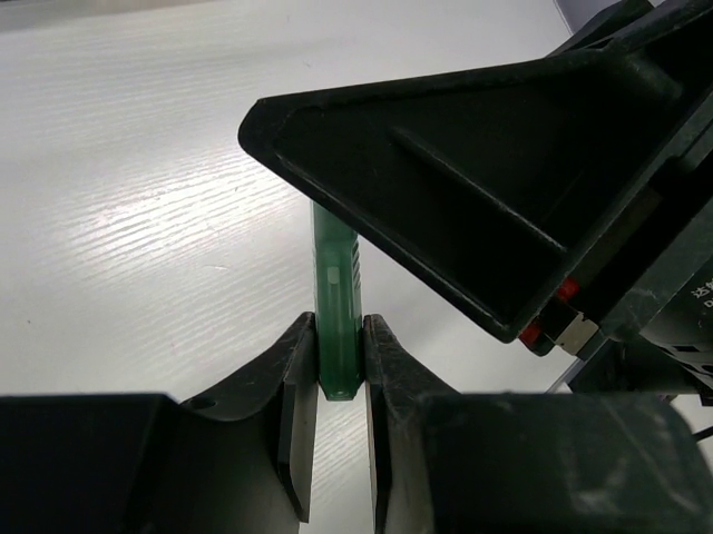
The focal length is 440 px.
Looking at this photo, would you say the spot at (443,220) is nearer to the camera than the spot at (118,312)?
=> Yes
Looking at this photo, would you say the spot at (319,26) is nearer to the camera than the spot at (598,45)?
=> No
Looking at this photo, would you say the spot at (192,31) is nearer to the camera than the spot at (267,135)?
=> No
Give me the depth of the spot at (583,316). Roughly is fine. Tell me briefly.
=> I'd estimate 4 inches.
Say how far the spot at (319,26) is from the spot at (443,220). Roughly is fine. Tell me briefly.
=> 13 inches or so.
